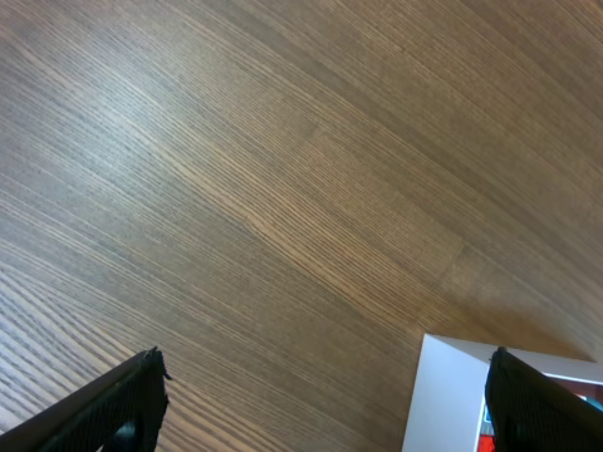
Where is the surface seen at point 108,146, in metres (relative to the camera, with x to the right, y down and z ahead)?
(-0.141, -0.059, 0.308)

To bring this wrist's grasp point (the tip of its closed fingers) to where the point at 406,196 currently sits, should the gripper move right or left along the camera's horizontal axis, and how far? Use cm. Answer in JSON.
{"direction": "right", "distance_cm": 8.4}

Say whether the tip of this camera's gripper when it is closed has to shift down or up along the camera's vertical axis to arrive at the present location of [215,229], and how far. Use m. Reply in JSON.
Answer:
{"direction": "up", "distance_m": 0.032}

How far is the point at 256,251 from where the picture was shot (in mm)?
321

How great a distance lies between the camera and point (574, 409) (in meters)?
0.063

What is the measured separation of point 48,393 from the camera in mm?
294

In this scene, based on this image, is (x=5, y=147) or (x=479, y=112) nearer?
(x=5, y=147)

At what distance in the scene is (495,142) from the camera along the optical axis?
1.177ft

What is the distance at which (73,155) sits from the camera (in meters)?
0.304

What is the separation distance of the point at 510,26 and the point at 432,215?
0.197 meters

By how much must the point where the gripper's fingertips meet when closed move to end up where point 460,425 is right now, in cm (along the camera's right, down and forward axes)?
(10.1, 10.0, 17.0)

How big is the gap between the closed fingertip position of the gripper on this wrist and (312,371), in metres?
0.242

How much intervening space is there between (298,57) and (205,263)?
0.595 ft

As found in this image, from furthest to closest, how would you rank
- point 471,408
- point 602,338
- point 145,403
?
point 602,338 → point 471,408 → point 145,403

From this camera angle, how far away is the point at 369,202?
0.337 m

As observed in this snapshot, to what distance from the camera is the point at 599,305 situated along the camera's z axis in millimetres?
369

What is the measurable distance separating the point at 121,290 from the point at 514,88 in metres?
0.377

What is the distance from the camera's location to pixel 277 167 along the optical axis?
0.327 metres

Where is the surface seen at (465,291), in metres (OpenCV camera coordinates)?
(0.143, 0.058, 0.347)

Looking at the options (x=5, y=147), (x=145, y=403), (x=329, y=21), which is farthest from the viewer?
(x=329, y=21)

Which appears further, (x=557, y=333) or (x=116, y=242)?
(x=557, y=333)

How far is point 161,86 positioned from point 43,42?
0.278ft

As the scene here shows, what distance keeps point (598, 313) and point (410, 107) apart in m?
0.267

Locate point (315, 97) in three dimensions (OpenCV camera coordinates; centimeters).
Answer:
(1.2, -10.6, 33.4)

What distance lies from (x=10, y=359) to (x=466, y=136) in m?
0.392

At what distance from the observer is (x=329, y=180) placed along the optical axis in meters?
0.333
